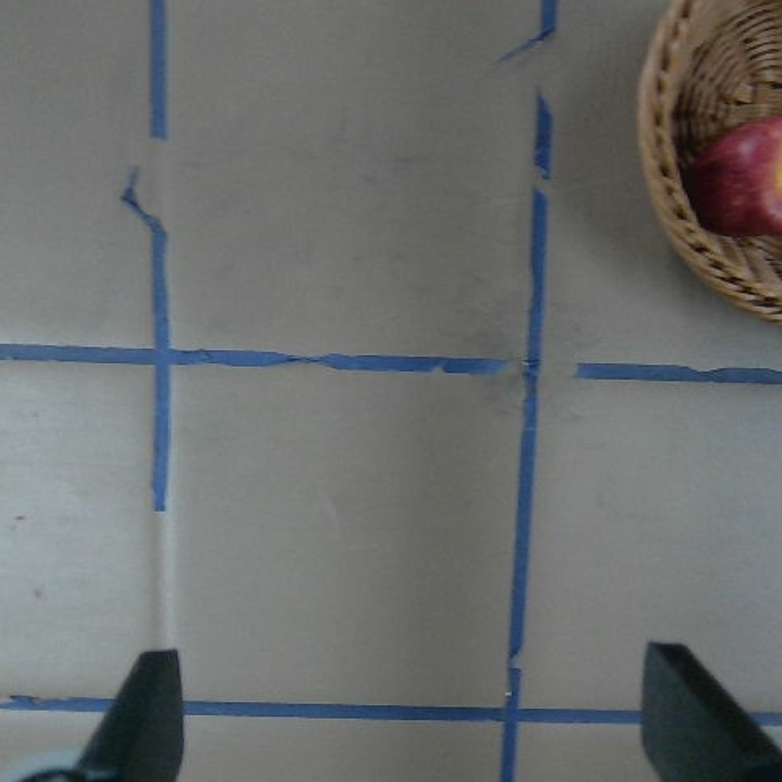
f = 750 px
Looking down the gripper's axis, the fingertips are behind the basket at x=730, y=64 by 0.312m.
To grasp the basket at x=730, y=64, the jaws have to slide right.
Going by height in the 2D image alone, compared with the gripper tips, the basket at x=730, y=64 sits higher.
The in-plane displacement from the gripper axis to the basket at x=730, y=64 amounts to 0.214m to the right and 0.227m up.
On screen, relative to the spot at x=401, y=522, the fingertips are lower.
